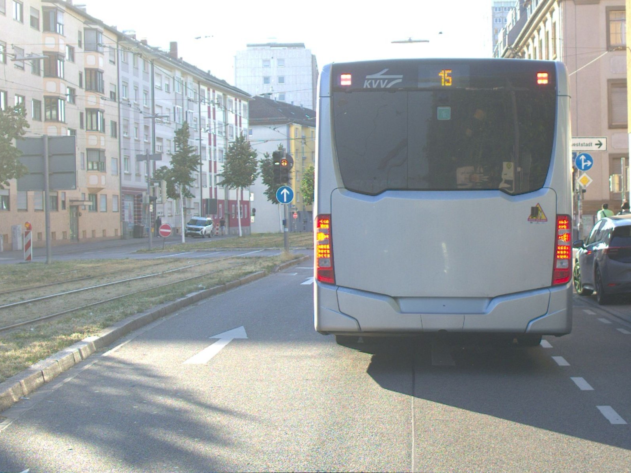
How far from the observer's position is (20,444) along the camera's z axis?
919 centimetres

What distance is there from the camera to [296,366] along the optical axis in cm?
1422

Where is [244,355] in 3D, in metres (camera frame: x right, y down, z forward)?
(-0.81, 1.35, 15.37)

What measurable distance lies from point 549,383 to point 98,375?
4.40 meters

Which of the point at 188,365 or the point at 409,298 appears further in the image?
the point at 188,365

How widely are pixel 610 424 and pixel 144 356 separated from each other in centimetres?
651

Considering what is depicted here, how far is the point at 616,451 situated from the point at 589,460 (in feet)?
1.38

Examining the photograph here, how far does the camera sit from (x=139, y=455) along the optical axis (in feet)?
28.7

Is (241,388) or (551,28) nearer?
(241,388)

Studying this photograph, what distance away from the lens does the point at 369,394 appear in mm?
12033

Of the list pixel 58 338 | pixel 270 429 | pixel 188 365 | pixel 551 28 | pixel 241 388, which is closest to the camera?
pixel 270 429

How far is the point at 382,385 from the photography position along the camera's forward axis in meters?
12.5

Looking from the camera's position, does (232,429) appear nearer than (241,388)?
Yes

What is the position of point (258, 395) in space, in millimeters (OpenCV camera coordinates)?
(-498, 1382, 11772)

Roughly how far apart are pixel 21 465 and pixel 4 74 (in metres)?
65.9

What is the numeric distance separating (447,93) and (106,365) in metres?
4.61

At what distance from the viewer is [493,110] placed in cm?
1283

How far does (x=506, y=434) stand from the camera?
9.78 metres

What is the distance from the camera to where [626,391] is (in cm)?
1212

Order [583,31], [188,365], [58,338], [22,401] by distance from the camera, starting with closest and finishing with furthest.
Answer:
[22,401] < [188,365] < [58,338] < [583,31]

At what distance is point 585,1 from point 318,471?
55783mm

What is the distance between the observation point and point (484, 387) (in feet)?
40.9

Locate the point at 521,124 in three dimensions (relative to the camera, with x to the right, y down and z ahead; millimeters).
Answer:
(1953, -1053, 12830)
